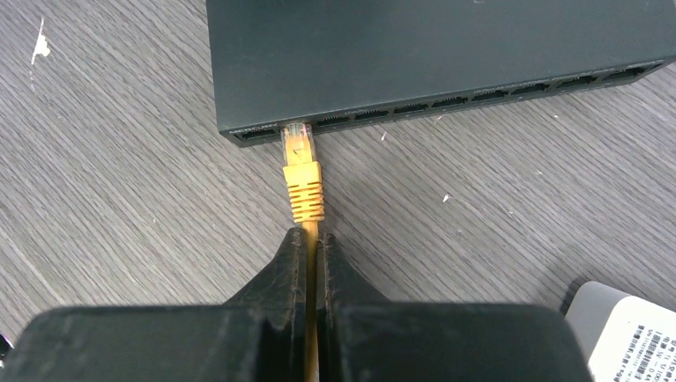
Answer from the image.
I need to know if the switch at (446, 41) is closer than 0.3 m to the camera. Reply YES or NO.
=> YES
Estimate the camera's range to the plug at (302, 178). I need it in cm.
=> Roughly 13.6 cm
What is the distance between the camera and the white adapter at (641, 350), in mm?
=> Roughly 114 mm
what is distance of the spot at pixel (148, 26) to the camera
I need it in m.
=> Roughly 0.170 m
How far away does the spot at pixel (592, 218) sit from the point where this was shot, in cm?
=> Roughly 14.6 cm
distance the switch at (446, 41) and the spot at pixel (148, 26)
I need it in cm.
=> Roughly 13.2 cm
